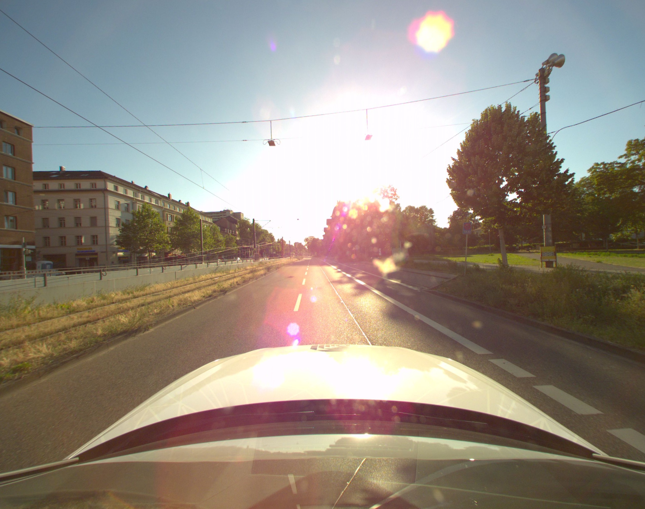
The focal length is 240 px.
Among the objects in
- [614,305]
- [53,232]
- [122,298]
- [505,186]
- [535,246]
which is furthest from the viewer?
[535,246]

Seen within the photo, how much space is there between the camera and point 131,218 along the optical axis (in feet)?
166

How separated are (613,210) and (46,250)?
90.1 metres

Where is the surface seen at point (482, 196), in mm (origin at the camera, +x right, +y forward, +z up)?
(6735, 10426, 2414)

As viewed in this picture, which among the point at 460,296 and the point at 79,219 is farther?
the point at 79,219

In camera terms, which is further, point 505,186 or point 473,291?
point 505,186

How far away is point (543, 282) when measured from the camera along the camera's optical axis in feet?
22.0

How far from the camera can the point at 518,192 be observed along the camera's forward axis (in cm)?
1001

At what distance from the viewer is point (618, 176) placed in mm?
32685

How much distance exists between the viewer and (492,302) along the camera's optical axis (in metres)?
6.49

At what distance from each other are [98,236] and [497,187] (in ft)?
198

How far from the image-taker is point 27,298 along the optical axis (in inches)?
254

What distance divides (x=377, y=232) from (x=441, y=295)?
55171mm

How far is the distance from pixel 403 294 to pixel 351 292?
1.93 meters

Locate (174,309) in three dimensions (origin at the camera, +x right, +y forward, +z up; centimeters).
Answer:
(-409, 648, -150)

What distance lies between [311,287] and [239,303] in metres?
3.96

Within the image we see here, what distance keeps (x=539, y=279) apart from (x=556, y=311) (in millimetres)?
1868

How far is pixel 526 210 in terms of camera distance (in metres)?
9.71

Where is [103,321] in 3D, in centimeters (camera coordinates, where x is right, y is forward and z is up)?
(-482, 522, -146)

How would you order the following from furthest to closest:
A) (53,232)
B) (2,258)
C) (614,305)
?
(53,232) > (2,258) > (614,305)

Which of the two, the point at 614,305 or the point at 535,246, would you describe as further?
the point at 535,246

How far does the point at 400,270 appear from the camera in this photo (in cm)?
1896

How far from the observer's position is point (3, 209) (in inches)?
1168
